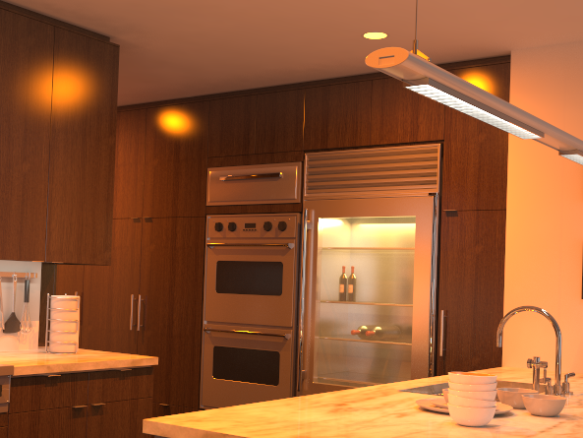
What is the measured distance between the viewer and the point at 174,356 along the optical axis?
5.97 meters

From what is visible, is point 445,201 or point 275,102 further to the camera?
point 275,102

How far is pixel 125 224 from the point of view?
6341 millimetres

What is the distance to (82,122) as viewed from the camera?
14.6ft

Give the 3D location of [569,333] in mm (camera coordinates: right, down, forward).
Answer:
(1404, 578, 4435)

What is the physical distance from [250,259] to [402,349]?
48.1 inches

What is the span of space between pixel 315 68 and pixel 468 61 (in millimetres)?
891

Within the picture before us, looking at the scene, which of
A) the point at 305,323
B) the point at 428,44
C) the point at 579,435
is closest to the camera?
the point at 579,435

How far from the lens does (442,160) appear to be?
210 inches

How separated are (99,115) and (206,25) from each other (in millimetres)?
734

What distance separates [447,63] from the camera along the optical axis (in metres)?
5.03

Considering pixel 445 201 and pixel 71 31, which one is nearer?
pixel 71 31

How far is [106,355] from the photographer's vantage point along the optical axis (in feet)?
14.2

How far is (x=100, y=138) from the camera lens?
4561 millimetres

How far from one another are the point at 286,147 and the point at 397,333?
55.1 inches

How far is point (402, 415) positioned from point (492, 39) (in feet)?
8.27

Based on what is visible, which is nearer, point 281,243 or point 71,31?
point 71,31

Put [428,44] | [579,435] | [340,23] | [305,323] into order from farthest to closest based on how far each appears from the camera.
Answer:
[305,323], [428,44], [340,23], [579,435]

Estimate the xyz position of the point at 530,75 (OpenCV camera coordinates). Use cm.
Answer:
(125, -75, 467)

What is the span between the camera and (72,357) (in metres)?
4.14

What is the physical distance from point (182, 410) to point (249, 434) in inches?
150

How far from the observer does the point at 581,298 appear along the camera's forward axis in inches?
173

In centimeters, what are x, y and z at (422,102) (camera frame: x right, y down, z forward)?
(75, -66, 506)
